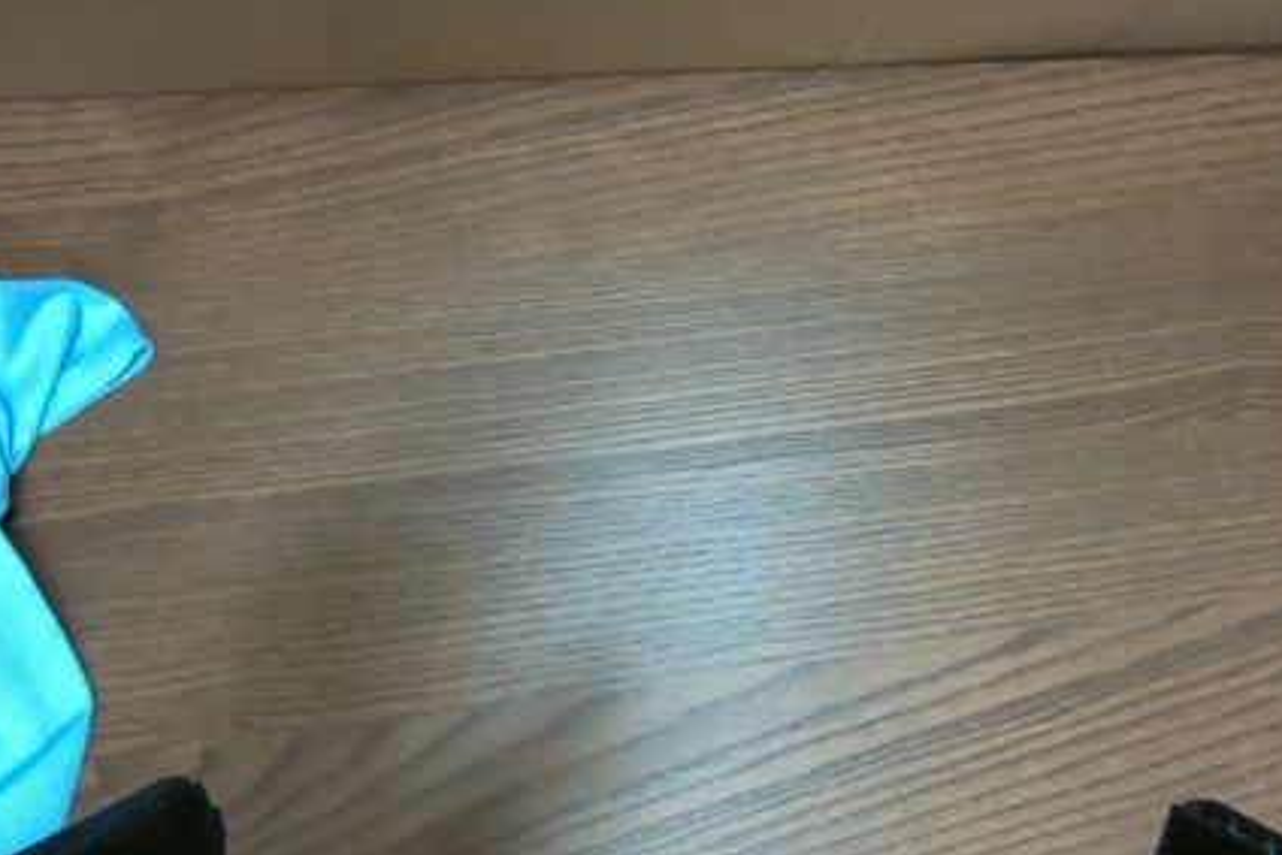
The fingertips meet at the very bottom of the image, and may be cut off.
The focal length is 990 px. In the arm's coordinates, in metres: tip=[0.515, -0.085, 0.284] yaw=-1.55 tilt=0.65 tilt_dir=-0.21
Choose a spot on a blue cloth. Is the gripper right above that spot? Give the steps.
Blue cloth: at (40, 345)
Where the gripper would land: (556, 707)
Gap right in the picture ~ -0.192 m
Gap up in the picture ~ 0.128 m
Picture right, in the arm's axes = (cos(yaw), sin(yaw)) = (cos(-1.55), sin(-1.55)) = (0.021, -1.000)
Picture up, in the arm's axes = (-sin(yaw), cos(yaw)) = (1.000, 0.021)
Move = gap right * picture right + gap up * picture up = -0.192 * (0.021, -1.000) + 0.128 * (1.000, 0.021) = (0.124, 0.195) m
New position = tip + move = (0.515, -0.085) + (0.124, 0.195) = (0.639, 0.110) m
Distance to move = sqrt(0.124**2 + 0.195**2) = 0.231 m
Lined up (within 0.02 m)? 0.231 >= 0.02, so no
